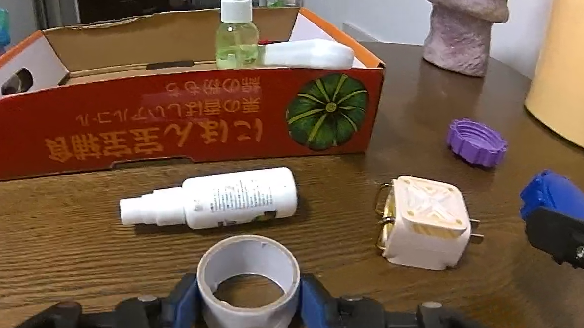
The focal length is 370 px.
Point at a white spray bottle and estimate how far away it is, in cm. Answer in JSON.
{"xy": [211, 199], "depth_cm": 18.9}
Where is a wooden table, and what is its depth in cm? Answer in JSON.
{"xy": [33, 238], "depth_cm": 19.4}
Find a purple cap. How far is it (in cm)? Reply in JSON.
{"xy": [476, 143], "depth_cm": 25.6}
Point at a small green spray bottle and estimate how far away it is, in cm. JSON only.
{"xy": [236, 25], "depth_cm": 23.8}
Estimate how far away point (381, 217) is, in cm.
21.4
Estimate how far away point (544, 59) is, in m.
0.321
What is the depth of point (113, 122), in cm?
22.3
